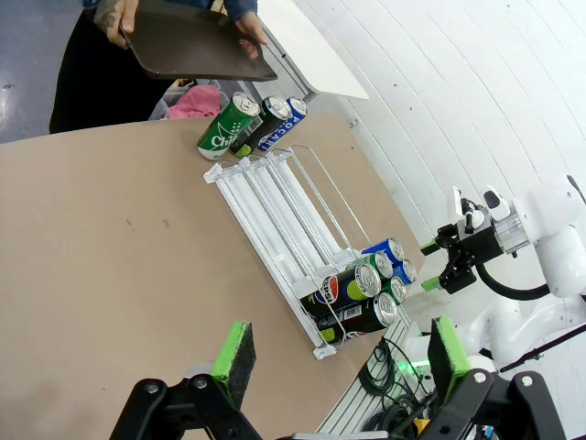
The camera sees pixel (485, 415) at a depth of 8.4 cm.
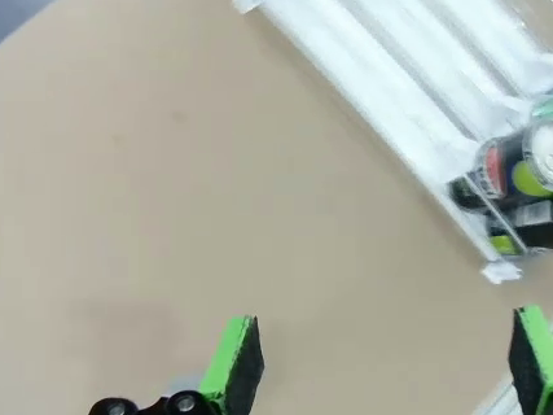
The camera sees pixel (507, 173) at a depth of 31.6 cm.
